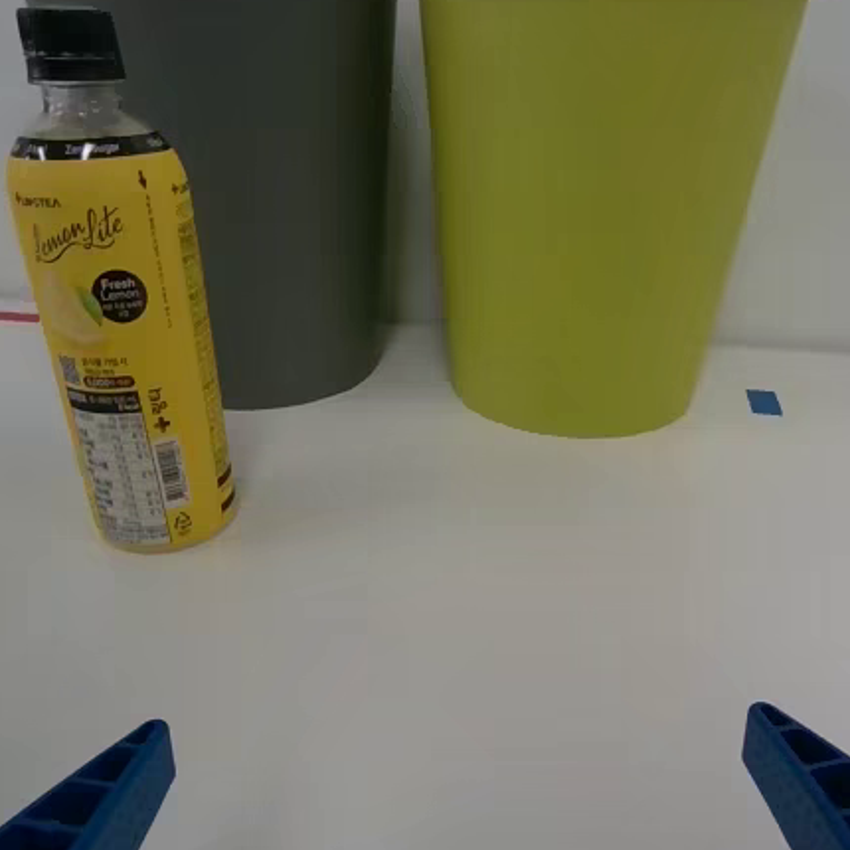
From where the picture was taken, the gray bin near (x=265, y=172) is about 15.7 inches away.
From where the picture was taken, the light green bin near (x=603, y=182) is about 14.6 inches away.
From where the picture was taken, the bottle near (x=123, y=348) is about 11.5 inches away.
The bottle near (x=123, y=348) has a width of 2.5 inches.
